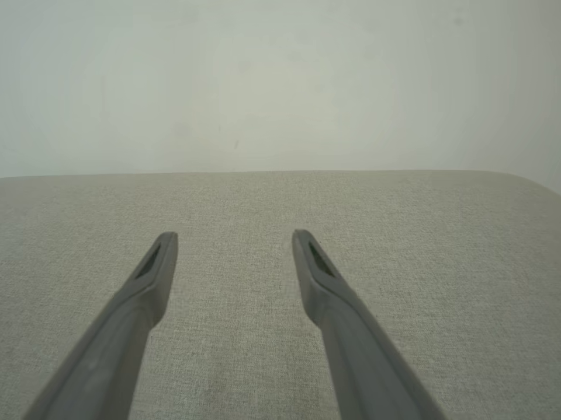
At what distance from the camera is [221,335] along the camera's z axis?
0.638ft

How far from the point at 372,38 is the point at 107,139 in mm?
561

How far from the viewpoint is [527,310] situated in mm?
221

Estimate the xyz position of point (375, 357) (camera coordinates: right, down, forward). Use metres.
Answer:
(0.021, 0.032, 0.062)

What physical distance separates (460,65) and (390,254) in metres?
0.440

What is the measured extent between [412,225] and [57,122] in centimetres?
72.7

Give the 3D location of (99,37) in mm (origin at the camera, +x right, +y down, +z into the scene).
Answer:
(-340, -329, 517)

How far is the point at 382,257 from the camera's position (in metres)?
0.265

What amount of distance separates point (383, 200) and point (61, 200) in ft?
1.397

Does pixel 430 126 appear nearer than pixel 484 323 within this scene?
No

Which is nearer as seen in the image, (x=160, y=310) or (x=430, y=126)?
(x=160, y=310)

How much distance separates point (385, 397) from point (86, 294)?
25.1 cm

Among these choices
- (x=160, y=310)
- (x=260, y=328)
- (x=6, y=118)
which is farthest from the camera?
(x=6, y=118)

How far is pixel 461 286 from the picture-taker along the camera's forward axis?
238mm

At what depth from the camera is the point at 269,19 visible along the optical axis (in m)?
0.506

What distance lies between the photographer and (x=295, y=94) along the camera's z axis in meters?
0.560

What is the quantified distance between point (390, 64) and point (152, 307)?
1.903ft

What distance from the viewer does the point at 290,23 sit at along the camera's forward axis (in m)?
0.508

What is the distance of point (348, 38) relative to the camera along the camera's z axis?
1.697ft

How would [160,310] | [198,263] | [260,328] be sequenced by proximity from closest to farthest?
1. [160,310]
2. [260,328]
3. [198,263]

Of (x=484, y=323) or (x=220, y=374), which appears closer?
(x=220, y=374)

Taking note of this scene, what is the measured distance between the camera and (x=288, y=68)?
0.540 meters

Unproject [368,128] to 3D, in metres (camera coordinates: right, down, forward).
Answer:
(0.166, -0.156, 0.585)
